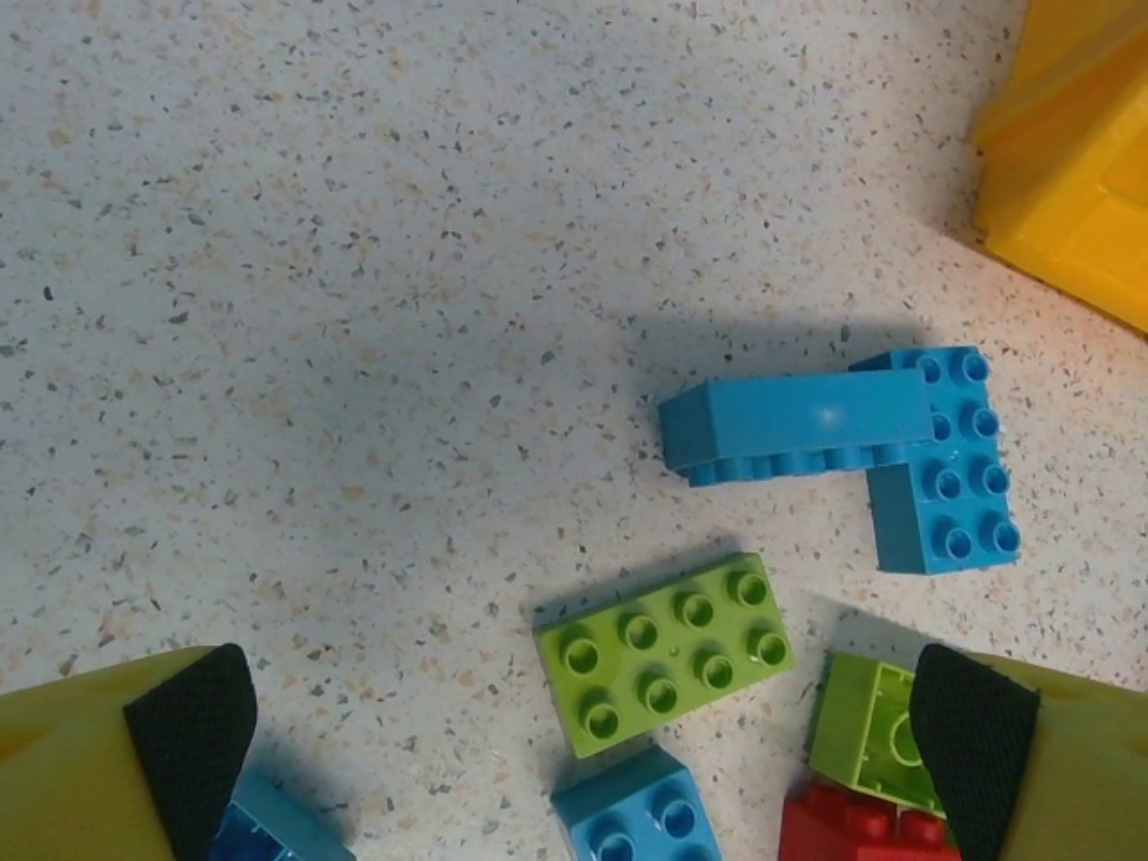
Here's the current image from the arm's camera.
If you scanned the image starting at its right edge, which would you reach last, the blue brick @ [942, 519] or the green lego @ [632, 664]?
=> the green lego
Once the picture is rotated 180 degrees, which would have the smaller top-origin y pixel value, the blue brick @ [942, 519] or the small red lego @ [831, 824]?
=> the small red lego
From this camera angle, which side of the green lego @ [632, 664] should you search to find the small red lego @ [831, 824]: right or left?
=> right
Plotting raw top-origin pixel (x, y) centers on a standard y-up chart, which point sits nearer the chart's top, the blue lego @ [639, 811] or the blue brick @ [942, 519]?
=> the blue lego
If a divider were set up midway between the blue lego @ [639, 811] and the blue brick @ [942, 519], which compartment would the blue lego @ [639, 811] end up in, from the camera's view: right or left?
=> left
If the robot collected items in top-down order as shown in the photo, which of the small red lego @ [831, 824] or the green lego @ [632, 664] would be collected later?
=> the small red lego
